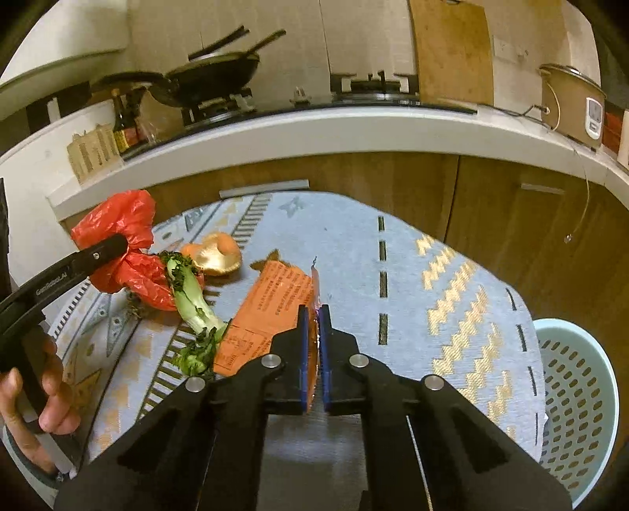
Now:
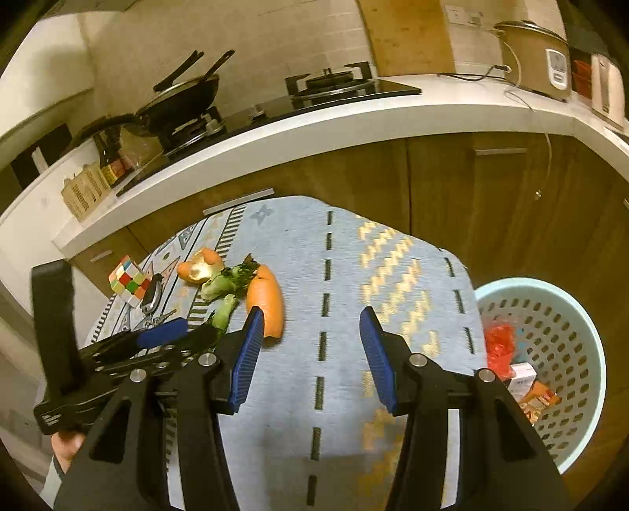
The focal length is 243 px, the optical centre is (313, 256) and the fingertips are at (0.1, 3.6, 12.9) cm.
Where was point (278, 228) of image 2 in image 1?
[314, 226]
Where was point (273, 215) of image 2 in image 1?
[306, 210]
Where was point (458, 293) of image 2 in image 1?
[520, 329]
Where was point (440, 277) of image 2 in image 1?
[505, 309]
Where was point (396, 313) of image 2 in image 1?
[469, 347]
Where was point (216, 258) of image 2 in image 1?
[233, 247]
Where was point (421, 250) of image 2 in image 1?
[483, 276]
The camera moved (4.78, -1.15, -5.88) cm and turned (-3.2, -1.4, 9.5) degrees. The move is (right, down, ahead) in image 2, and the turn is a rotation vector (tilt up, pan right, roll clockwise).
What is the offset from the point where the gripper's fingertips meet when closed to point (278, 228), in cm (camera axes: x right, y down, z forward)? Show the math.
Match in image 1: (314, 226)
Lens distortion: small
Corrected for the turn = (314, 226) rotated by (3.2, 1.4, -9.5) degrees = (314, 212)
Parallax in x = 314 − 278 = 36 px
Pixels from centre = 314 − 313 = 1 px
Depth = (focal length × move right − pixels from centre × move ahead) ÷ parallax = (243 × 4.78 − 1 × (-5.88)) ÷ 36 = (1161.54 − (-5.88)) ÷ 36 = 1167.42 ÷ 36 = 32.4 cm
Right of the camera = (x − centre x) × depth ÷ focal length = (278 − 313) × 32.4 ÷ 243 = -4.7 cm
Down from the camera = (y − centre y) × depth ÷ focal length = (228 − 256) × 32.4 ÷ 243 = -3.7 cm
Offset = (right, down, depth) − fingertips = (-4.7, -3.7, 32.4) − (0.1, 3.6, 12.9) = (-4.8, -7.3, 19.5) cm
Is that point where the fingertips would close? no
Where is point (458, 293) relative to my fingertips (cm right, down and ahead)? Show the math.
Match in image 1: (520, 329)
Lens distortion: too large to triangulate
Depth by eye ≈ 19.5 cm
Right of the camera ≈ 13.5 cm
Down from the camera ≈ 3.5 cm
Offset = (right, down, depth) − fingertips = (13.5, 3.5, 19.5) − (0.1, 3.6, 12.9) = (13.4, -0.1, 6.6) cm
Is that point where the fingertips would close? no
